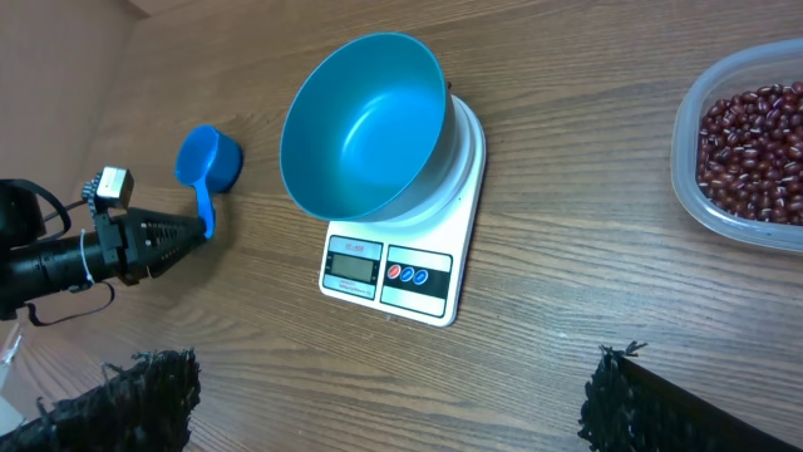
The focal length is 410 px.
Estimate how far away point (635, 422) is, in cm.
8.0
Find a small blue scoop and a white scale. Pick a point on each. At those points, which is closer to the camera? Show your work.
Small blue scoop: at (210, 155), depth ≈ 54.6 cm
White scale: at (394, 259), depth ≈ 38.0 cm
Comparison: 38.0 < 54.6
Closer: white scale
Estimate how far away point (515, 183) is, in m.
0.36
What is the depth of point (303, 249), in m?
0.47
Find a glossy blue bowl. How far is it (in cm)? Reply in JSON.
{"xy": [366, 150], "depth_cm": 40.3}
